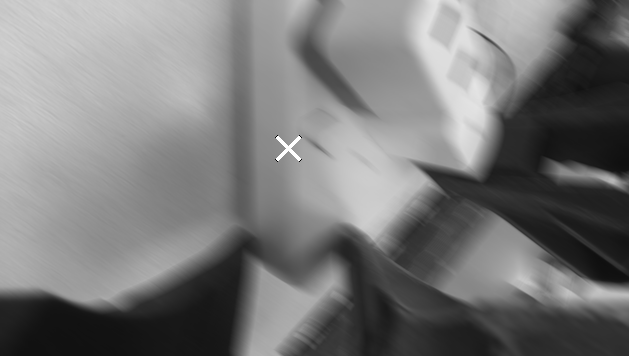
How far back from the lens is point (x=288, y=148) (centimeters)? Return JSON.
{"answer_cm": 11.4}
